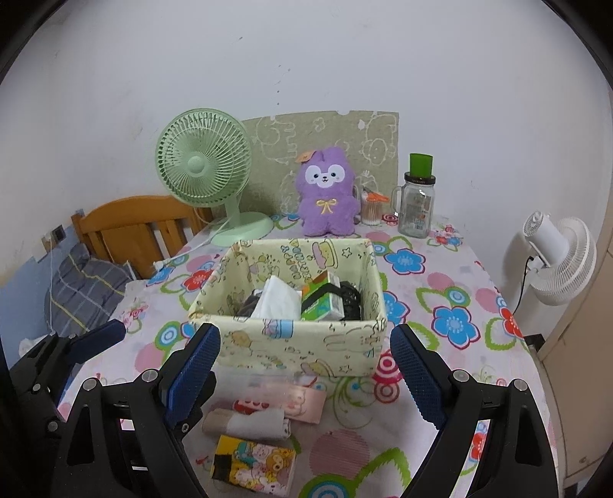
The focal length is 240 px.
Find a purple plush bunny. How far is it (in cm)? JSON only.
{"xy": [328, 206], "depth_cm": 50.3}
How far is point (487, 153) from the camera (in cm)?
45.6
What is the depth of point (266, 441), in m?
0.182
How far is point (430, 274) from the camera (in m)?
0.384
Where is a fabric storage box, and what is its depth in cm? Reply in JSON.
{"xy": [313, 348], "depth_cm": 21.1}
